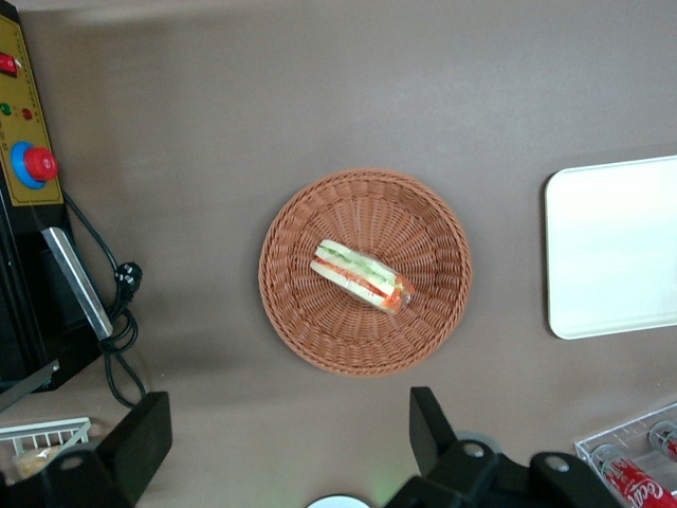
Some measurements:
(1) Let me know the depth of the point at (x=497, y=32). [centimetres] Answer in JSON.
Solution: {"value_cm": 57.0}
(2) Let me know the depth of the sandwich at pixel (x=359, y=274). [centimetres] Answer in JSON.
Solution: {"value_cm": 52.0}
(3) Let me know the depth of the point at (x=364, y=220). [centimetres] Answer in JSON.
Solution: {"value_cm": 59.5}
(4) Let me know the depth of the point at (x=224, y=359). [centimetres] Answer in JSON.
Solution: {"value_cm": 63.6}
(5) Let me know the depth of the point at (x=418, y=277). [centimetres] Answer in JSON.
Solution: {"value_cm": 61.2}
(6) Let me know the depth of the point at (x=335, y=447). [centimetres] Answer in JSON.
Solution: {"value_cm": 66.9}
